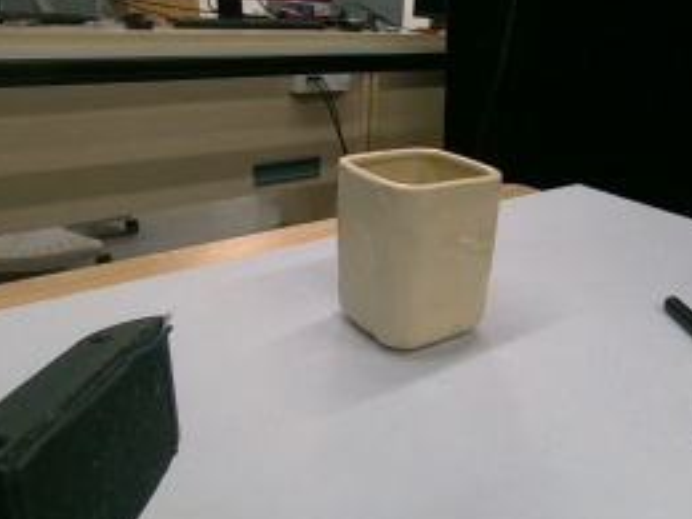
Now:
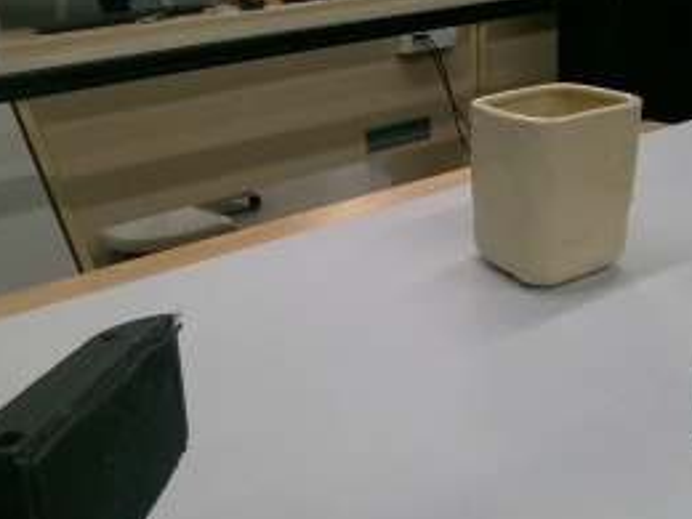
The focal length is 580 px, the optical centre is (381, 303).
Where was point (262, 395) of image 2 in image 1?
hidden
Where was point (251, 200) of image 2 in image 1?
[128, 225]
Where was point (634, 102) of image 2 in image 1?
[495, 176]
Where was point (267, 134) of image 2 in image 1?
[147, 158]
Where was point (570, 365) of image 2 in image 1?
[422, 437]
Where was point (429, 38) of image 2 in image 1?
[323, 81]
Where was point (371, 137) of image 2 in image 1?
[259, 171]
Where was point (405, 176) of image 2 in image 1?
[290, 215]
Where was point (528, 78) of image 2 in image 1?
[416, 129]
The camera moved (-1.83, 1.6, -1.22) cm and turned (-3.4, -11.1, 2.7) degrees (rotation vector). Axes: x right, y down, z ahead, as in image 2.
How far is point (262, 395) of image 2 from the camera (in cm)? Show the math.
Same point in image 1: hidden, so can't triangulate
Estimated depth: about 30.3 cm
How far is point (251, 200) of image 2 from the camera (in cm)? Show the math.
Same point in image 1: (128, 225)
Lens distortion: small
Without the rotation = (128, 225) rotated by (3.4, 11.1, -2.7) degrees = (247, 204)
Shift in x = 247 - 251 = -4 px, too small to triangulate
Estimated depth: about 224.5 cm
